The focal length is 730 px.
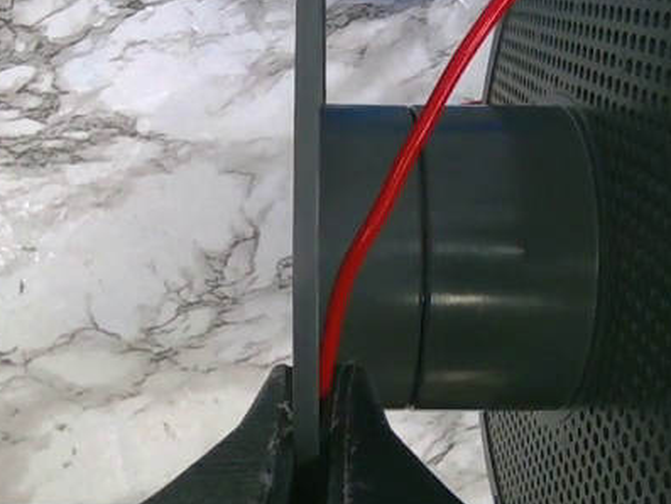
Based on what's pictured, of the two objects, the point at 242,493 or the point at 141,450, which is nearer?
the point at 242,493

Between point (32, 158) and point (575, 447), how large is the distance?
29.7cm

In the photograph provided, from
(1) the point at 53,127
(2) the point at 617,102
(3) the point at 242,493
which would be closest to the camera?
(3) the point at 242,493

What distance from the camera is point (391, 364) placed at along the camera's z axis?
0.167 metres

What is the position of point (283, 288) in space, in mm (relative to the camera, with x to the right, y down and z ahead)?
(-27, 19, 385)

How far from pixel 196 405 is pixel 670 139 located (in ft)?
1.000

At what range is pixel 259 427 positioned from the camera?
10.5cm

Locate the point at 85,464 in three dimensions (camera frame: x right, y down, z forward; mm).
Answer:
(-131, 112, 383)

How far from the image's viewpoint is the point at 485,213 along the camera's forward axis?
0.536 ft

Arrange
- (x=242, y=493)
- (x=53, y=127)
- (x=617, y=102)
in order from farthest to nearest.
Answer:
(x=53, y=127) → (x=617, y=102) → (x=242, y=493)

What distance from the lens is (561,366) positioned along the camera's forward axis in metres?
0.168

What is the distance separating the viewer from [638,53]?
0.148 metres

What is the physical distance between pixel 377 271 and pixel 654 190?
5.9cm

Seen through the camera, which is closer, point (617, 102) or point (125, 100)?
point (617, 102)

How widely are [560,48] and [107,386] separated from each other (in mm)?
286

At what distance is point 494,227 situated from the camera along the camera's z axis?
16.3 centimetres

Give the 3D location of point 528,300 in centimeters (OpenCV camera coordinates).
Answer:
(4.3, 1.1, 16.3)

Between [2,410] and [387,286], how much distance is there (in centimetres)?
28.9

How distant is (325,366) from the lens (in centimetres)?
12.8

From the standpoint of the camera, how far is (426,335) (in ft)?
0.541

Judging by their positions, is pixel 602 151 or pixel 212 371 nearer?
pixel 602 151

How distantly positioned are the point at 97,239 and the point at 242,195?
0.076 meters

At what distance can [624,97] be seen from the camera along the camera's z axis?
0.152 meters
